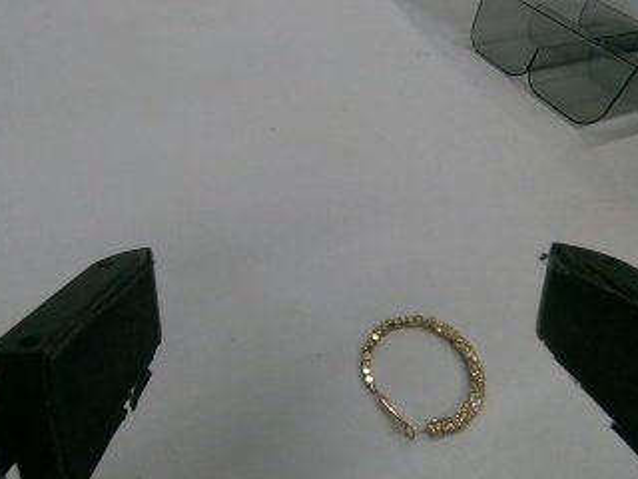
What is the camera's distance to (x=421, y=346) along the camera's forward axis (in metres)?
0.164

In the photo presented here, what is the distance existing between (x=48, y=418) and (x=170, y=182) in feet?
0.525

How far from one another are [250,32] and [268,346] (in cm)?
24.4

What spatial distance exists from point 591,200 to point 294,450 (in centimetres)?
19.8

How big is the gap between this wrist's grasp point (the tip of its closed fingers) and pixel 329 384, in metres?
0.056

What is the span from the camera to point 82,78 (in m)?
0.252

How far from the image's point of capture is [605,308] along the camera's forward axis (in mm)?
75

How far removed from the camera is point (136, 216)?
7.45 inches

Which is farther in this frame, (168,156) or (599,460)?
(168,156)

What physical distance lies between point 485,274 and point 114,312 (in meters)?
0.160

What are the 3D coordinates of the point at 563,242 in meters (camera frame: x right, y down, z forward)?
(0.115, 0.001, 0.208)

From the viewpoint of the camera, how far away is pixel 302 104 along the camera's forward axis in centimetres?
25.9

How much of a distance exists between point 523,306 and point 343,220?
84mm

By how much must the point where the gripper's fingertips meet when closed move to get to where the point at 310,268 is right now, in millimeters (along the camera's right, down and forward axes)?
(-9, 5, 68)

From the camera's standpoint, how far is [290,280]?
0.177m

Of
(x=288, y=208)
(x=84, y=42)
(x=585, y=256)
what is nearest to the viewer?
(x=585, y=256)

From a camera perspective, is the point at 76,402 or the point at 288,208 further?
the point at 288,208

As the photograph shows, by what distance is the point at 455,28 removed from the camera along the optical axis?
1.148 ft

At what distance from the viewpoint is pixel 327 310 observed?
0.556 ft

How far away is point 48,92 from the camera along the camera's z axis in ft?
0.786

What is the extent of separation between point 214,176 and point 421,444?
0.481 ft

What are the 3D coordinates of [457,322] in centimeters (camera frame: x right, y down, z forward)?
(5.5, 3.3, 17.3)

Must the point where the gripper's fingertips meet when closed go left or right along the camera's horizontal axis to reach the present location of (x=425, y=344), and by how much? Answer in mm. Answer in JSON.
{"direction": "right", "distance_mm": 35}

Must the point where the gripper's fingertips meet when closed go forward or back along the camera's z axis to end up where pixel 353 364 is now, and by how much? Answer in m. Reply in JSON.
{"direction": "forward", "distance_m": 0.043}

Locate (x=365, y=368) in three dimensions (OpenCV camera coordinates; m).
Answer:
(0.017, 0.046, 0.155)

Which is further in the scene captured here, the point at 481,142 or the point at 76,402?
the point at 481,142

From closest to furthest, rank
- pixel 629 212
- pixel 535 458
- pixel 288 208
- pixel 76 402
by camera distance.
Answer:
pixel 76 402 < pixel 535 458 < pixel 288 208 < pixel 629 212
